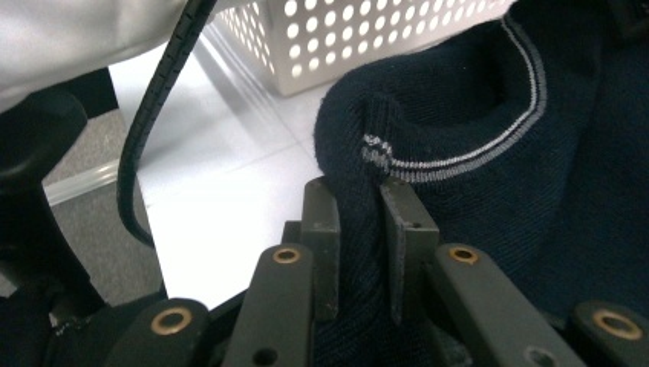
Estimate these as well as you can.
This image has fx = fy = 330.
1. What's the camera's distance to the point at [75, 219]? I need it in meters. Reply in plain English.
Somewhere near 1.000 m.
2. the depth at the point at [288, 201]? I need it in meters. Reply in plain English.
0.205 m.
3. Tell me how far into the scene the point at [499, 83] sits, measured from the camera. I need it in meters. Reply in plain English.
About 0.186 m from the camera.
